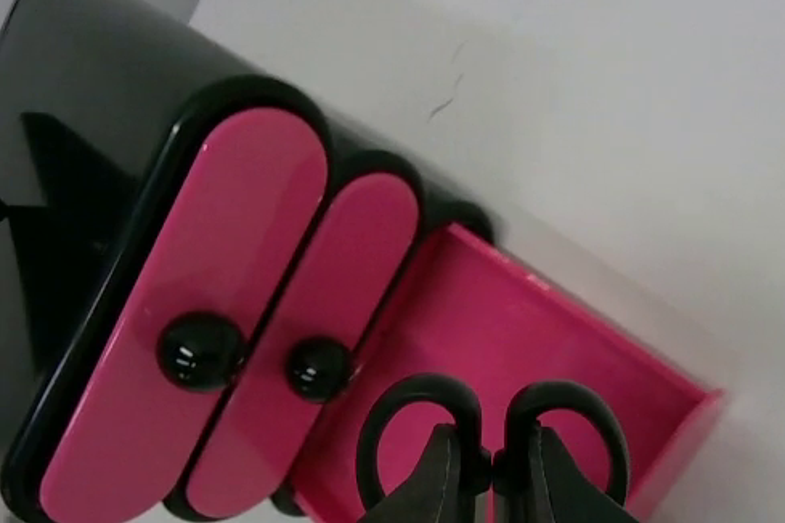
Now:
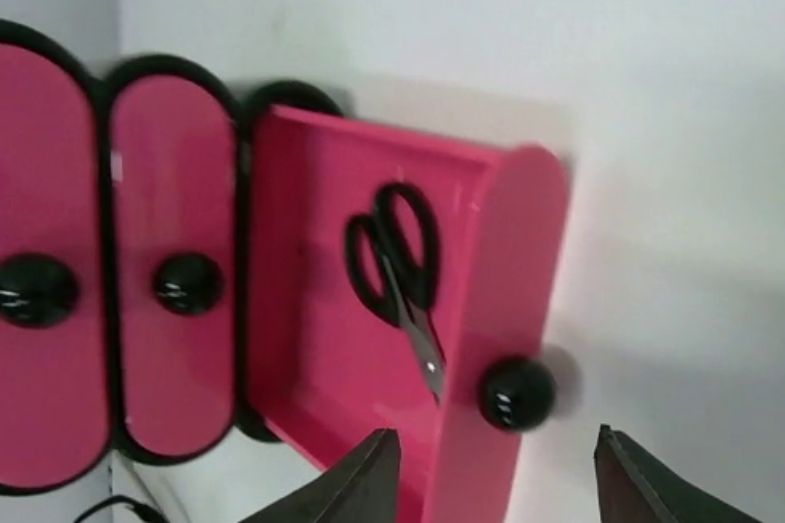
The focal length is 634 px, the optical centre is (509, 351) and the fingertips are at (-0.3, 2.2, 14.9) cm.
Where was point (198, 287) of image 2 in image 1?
[332, 377]
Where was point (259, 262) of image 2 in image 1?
[368, 351]
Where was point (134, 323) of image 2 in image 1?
[246, 386]
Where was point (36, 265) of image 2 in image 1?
[217, 328]
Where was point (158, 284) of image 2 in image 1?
[295, 362]
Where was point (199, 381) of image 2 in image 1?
[260, 449]
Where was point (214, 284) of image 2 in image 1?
[345, 379]
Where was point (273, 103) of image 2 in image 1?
[455, 222]
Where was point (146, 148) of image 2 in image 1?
[346, 232]
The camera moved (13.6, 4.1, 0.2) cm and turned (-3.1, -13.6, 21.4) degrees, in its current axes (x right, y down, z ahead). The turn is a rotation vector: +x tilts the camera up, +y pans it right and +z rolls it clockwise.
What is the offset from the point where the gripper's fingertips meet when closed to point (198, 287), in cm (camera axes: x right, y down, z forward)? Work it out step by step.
Match in image 1: (332, 377)
Lens distortion: small
With the camera's turn undone = (332, 377) rotated by (3.1, 13.6, -21.4) degrees = (498, 376)
Parallax in x = 498 - 198 = 300 px
Pixels from centre = 498 - 509 = -11 px
Depth = (focal length * move right - pixels from centre * move ahead) / parallax = (634 * 13.6 - (-11) * 0.2) / 300 = (8622.4 - (-2.2)) / 300 = 8624.6 / 300 = 28.7 cm
Right of the camera = (x - centre x) * depth / focal length = (198 - 509) * 28.7 / 634 = -14.1 cm
Down from the camera = (y - centre y) * depth / focal length = (287 - 351) * 28.7 / 634 = -2.9 cm
From the fingertips = (right, down, depth) - fingertips = (-14.1, -2.9, 28.7) - (-0.3, 2.2, 14.9) = (-13.8, -5.1, 13.8) cm
Is that point where the fingertips would close? no
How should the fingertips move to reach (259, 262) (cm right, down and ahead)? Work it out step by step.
Match in image 1: (368, 351)
Lens distortion: small
With the camera's turn undone = (368, 351) rotated by (3.1, 13.6, -21.4) degrees = (521, 340)
Parallax in x = 521 - 259 = 262 px
Pixels from centre = 521 - 509 = 12 px
Depth = (focal length * move right - pixels from centre * move ahead) / parallax = (634 * 13.6 - 12 * 0.2) / 262 = (8622.4 - 2.4) / 262 = 8620 / 262 = 32.9 cm
Right of the camera = (x - centre x) * depth / focal length = (259 - 509) * 32.9 / 634 = -13.0 cm
Down from the camera = (y - centre y) * depth / focal length = (262 - 351) * 32.9 / 634 = -4.6 cm
From the fingertips = (right, down, depth) - fingertips = (-13.0, -4.6, 32.9) - (-0.3, 2.2, 14.9) = (-12.7, -6.8, 18.0) cm
Is that point where the fingertips would close? no
